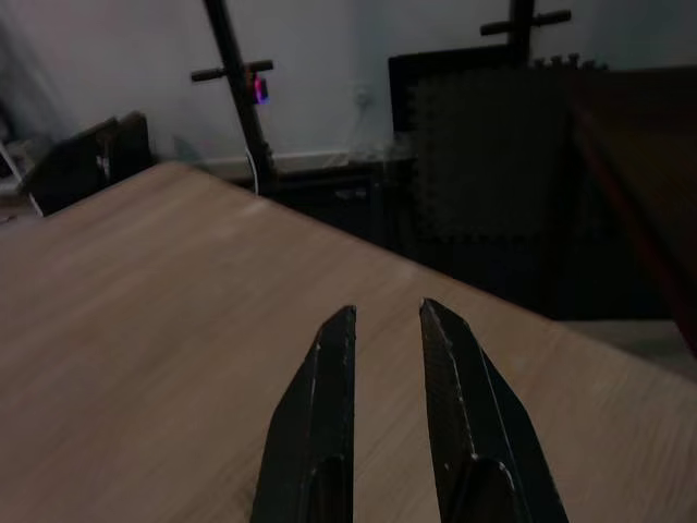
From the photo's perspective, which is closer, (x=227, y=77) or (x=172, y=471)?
(x=172, y=471)

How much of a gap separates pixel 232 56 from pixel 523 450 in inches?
52.04

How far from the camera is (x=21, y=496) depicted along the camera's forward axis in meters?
0.278

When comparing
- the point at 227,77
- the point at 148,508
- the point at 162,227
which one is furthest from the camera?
the point at 227,77

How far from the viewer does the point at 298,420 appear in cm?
7.1

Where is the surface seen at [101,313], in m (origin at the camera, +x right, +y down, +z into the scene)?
(-0.227, 0.048, 0.400)

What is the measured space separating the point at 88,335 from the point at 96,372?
0.154 ft

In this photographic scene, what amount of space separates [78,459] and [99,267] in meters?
0.217

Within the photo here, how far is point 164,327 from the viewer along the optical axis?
1.238 ft

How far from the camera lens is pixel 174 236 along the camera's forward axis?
48.0cm

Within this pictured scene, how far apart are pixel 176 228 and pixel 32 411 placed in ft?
0.742

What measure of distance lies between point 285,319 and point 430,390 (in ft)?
0.947

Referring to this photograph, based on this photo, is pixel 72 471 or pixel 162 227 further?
pixel 162 227

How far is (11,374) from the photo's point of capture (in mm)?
356

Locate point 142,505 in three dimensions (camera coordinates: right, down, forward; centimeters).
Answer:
(-12.6, 14.7, 26.4)

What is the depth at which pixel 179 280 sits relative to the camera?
42.2 centimetres

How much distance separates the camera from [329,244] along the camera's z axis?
0.437 m

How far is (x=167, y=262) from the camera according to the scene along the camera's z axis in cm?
44.7

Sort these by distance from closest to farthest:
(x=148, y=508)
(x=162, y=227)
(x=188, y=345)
1. (x=148, y=508)
2. (x=188, y=345)
3. (x=162, y=227)

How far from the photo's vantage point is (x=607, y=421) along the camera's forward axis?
0.261 meters

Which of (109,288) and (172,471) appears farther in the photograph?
(109,288)

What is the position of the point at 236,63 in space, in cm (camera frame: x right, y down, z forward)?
(-31.8, -53.8, 121.3)
